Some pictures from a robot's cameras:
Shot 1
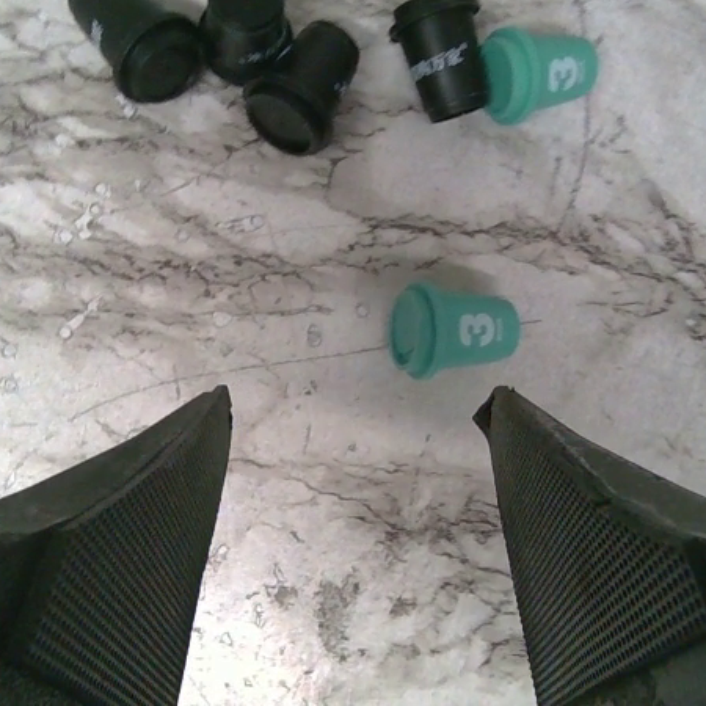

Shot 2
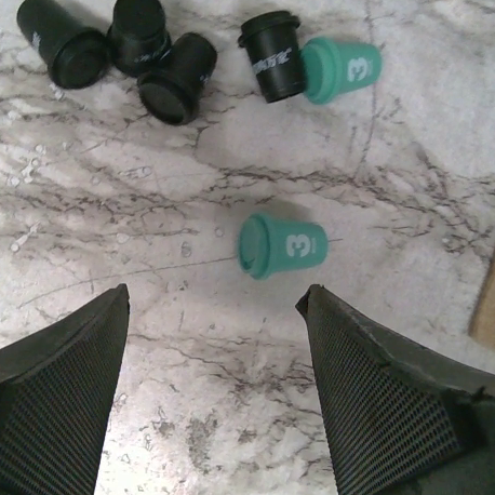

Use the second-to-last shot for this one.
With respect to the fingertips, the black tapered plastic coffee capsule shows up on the left side of the frame.
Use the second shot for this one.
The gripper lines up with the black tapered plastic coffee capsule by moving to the left.
